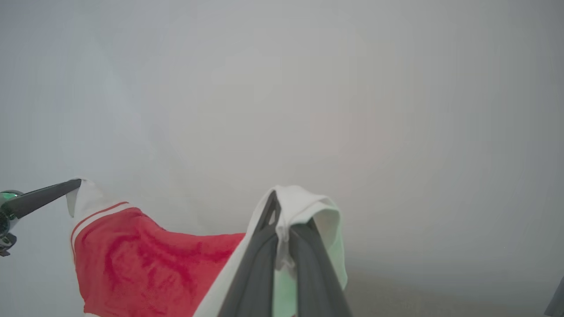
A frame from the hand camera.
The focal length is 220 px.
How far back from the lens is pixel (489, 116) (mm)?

323 millimetres or so.

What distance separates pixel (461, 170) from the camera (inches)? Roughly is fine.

I'd say 14 inches.

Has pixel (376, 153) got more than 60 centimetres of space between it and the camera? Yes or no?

no

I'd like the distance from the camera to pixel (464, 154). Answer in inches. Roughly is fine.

Roughly 14 inches.

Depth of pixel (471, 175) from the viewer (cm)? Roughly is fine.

It's roughly 36 centimetres from the lens.

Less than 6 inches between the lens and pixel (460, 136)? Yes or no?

no

